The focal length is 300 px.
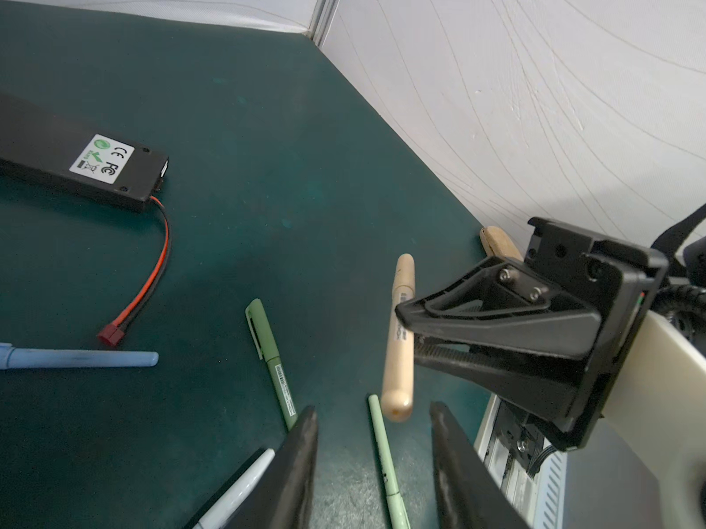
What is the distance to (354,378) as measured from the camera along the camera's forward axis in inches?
12.62

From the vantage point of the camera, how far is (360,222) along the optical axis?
0.45 m

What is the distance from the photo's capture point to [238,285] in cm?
31.4

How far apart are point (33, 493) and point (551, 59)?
29.70 inches

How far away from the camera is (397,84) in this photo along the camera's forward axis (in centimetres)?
65.3

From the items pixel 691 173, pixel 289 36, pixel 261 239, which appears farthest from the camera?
pixel 289 36

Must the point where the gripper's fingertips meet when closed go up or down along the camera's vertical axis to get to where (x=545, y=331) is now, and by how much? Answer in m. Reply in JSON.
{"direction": "up", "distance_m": 0.022}

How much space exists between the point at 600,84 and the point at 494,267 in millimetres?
523

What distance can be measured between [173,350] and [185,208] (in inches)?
5.67

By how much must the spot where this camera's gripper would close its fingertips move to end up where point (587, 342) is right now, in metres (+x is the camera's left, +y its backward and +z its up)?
(-0.091, -0.021, 0.018)

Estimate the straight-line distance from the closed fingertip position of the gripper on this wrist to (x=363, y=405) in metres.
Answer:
0.23

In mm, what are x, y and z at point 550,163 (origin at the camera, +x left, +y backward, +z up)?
(-379, -538, 181)

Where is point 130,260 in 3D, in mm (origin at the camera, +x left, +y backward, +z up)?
(199, -282, 4)

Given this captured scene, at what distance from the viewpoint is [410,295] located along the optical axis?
155mm

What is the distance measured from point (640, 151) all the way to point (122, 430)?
737mm

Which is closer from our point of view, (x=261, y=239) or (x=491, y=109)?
(x=261, y=239)

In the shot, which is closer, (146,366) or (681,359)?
(681,359)

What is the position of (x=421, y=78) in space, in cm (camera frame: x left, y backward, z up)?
(-14.8, -61.8, 37.4)

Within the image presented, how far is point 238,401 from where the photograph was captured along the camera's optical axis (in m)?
0.27

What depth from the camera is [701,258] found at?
0.14 meters

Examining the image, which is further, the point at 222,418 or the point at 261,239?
the point at 261,239

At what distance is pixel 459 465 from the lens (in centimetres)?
7.0

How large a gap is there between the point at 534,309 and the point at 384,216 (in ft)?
1.22

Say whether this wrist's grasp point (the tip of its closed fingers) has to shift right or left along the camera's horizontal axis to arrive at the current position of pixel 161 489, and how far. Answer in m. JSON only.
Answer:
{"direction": "left", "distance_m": 0.137}

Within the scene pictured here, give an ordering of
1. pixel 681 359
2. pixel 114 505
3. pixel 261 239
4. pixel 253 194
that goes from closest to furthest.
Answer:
pixel 681 359, pixel 114 505, pixel 261 239, pixel 253 194

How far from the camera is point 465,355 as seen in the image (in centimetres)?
12.9

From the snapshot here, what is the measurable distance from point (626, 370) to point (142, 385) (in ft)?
1.01
